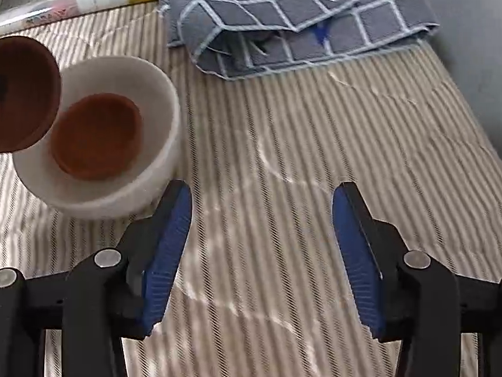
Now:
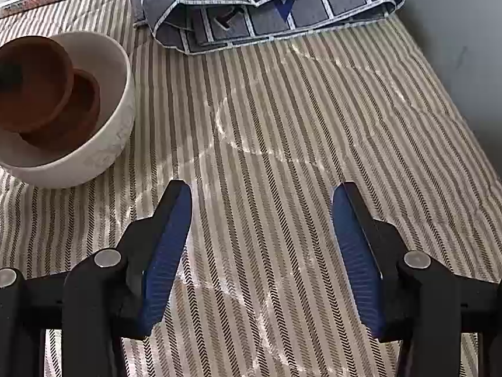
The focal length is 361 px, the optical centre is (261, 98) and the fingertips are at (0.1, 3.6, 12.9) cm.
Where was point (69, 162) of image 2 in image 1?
[108, 193]
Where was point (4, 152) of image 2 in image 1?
[35, 177]
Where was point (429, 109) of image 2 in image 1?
[462, 139]
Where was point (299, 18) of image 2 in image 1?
[336, 44]
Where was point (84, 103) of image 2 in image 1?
[127, 132]
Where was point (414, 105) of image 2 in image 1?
[448, 135]
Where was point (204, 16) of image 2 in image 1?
[242, 40]
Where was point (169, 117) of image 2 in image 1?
[211, 146]
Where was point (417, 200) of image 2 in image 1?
[452, 229]
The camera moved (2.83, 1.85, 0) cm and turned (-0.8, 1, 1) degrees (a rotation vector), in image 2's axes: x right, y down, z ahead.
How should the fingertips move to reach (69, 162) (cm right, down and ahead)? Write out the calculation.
Same point in image 1: (108, 193)
Lens distortion: too large to triangulate
Depth ≈ 18.4 cm
Right of the camera ≈ -11.0 cm
Down from the camera ≈ 3.7 cm
From the fingertips = (right, down, depth) - fingertips = (-11.0, 3.7, 18.4) - (0.1, 3.6, 12.9) = (-11.1, 0.1, 5.5) cm
Would the fingertips close on that exact spot? no
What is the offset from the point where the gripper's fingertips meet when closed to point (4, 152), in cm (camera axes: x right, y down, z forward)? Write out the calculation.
Same point in image 1: (35, 177)
Lens distortion: too large to triangulate
Depth ≈ 19.6 cm
Right of the camera ≈ -17.3 cm
Down from the camera ≈ 3.7 cm
From the fingertips = (right, down, depth) - fingertips = (-17.3, 3.7, 19.6) - (0.1, 3.6, 12.9) = (-17.4, 0.1, 6.7) cm
Would the fingertips close on that exact spot? no
